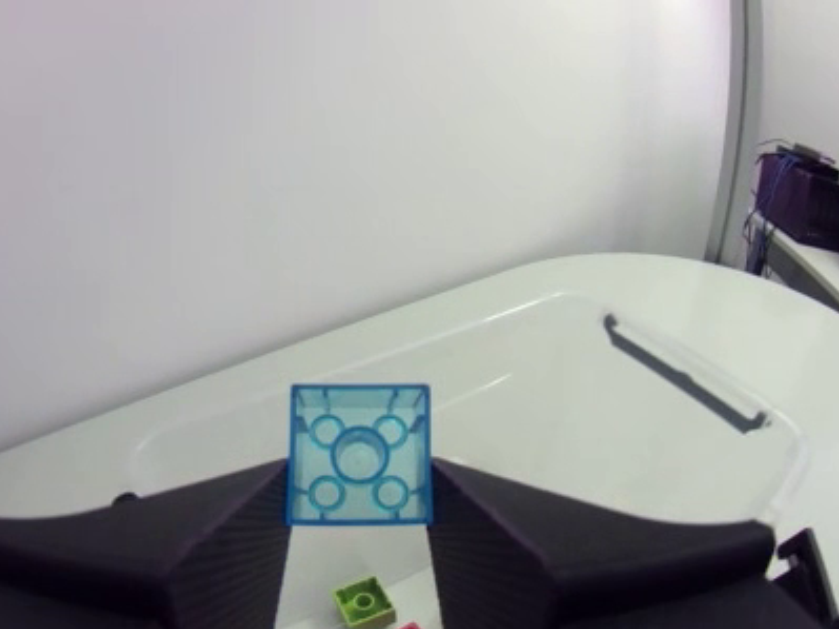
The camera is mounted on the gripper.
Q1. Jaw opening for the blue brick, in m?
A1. 0.032m.

